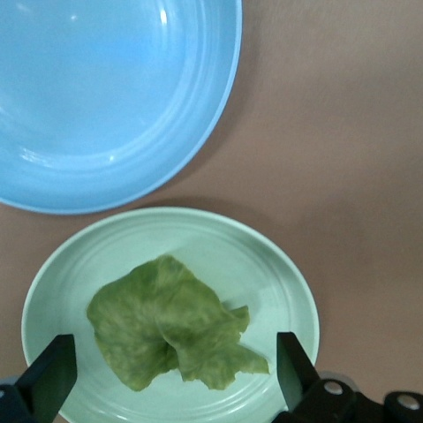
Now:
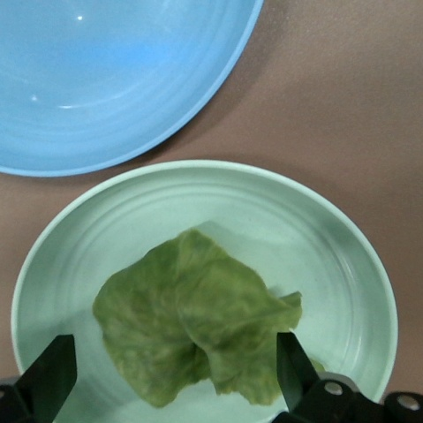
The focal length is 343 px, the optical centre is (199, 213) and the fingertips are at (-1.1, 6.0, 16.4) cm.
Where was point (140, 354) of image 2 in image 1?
[124, 349]
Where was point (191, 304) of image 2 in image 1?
[165, 313]
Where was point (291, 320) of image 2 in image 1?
[241, 326]
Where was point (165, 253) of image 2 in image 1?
[147, 272]
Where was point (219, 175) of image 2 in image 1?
[191, 216]
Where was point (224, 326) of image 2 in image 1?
[190, 330]
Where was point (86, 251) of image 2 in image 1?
[82, 268]
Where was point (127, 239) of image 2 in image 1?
[116, 259]
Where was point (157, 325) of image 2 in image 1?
[139, 328]
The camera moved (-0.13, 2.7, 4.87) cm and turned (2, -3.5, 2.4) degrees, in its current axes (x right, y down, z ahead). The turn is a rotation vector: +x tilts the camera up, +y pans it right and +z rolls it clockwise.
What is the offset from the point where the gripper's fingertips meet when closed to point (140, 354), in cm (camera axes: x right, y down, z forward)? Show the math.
In image 1: (124, 349)
Lens distortion: small
With the camera's turn undone = (124, 349) rotated by (-2, 3.5, -2.4) degrees = (151, 364)
Parallax in x = 151 - 140 = 11 px
Pixels from centre = 151 - 199 = -48 px
Depth = (focal length * move right - pixels from centre * move ahead) / parallax = (343 * (-0.13) - (-48) * 4.87) / 11 = (-44.59 - (-233.76)) / 11 = 189.17 / 11 = 17.2 cm
Right of the camera = (x - centre x) * depth / focal length = (140 - 199) * 17.2 / 343 = -3.0 cm
Down from the camera = (y - centre y) * depth / focal length = (354 - 213) * 17.2 / 343 = 7.1 cm
From the fingertips = (right, down, depth) - fingertips = (-3.0, 7.1, 17.2) - (-1.1, 6.0, 16.4) = (-1.9, 1.1, 0.8) cm
Between the fingers? maybe
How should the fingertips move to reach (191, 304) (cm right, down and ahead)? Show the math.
In image 1: (165, 313)
Lens distortion: small
With the camera's turn undone = (165, 313) rotated by (-2, 3.5, -2.4) degrees = (190, 327)
Parallax in y = 327 - 304 = 23 px
Pixels from centre = 327 - 213 = 114 px
Depth = (focal length * move down - pixels from centre * move ahead) / parallax = (343 * 2.7 - 114 * 4.87) / 23 = (926.1 - 555.18) / 23 = 370.92 / 23 = 16.1 cm
Right of the camera = (x - centre x) * depth / focal length = (191 - 199) * 16.1 / 343 = -0.4 cm
Down from the camera = (y - centre y) * depth / focal length = (304 - 213) * 16.1 / 343 = 4.3 cm
From the fingertips = (right, down, depth) - fingertips = (-0.4, 4.3, 16.1) - (-1.1, 6.0, 16.4) = (0.7, -1.7, -0.3) cm
Between the fingers? maybe
